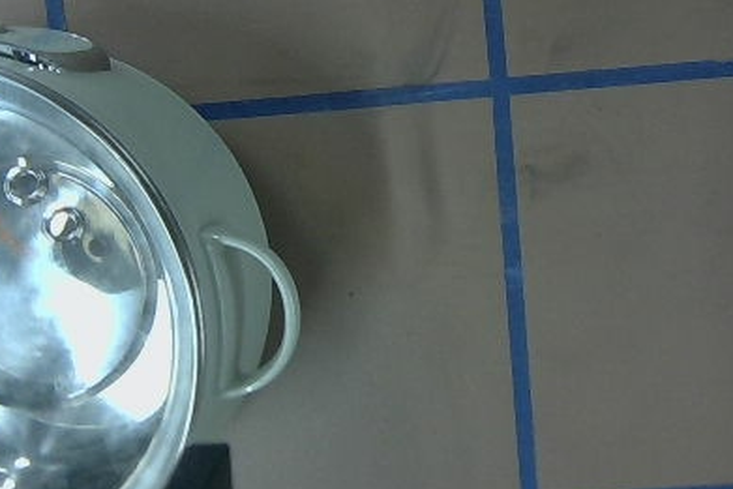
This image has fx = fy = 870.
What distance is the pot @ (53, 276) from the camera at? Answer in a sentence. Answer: The pot sits about 45.0 cm away.
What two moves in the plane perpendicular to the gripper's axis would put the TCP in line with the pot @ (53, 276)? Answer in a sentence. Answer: Move the gripper 20.7 cm left and 4.2 cm down.
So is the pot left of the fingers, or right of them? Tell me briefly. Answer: Hmm, left.
